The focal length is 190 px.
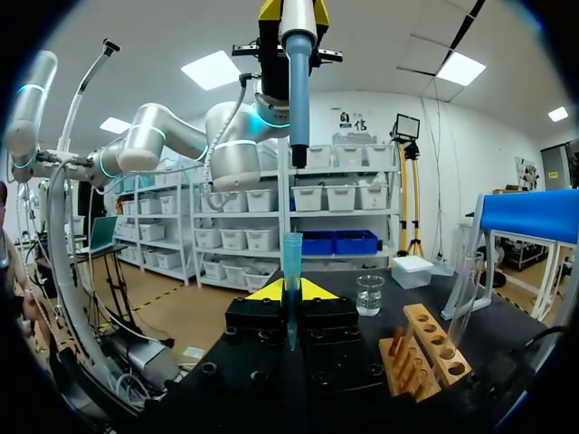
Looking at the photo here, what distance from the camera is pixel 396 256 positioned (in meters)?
1.629

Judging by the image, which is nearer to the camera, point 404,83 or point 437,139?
point 404,83

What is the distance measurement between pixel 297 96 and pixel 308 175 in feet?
6.706

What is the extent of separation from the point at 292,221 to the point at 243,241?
592mm

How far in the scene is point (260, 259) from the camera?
2.250 meters

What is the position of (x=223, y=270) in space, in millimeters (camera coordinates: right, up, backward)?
(-860, -733, -2171)

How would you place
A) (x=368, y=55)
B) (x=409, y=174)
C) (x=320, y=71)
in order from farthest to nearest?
(x=409, y=174) → (x=320, y=71) → (x=368, y=55)

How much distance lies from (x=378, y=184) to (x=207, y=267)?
2.169m

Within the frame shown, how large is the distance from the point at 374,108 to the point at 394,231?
1.668 metres

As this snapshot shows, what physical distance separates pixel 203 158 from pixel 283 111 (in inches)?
15.37

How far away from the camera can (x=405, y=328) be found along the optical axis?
284mm

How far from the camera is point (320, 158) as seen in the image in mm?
1812

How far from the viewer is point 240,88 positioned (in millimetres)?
2147

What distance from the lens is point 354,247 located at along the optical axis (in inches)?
67.40

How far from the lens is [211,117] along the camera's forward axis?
317mm

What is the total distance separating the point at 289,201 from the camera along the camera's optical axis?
6.480 feet

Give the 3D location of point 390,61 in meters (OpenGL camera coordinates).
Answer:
(1.113, 1.729, -1.464)

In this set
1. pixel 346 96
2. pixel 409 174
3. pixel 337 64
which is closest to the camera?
pixel 337 64

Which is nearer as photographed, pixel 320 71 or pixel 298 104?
pixel 298 104

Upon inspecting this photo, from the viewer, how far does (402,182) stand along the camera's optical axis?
1.567 m

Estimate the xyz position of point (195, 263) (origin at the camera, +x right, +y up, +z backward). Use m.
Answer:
(-1.246, -0.665, -2.149)

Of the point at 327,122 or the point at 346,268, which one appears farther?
the point at 327,122

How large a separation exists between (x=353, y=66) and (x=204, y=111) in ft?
7.815
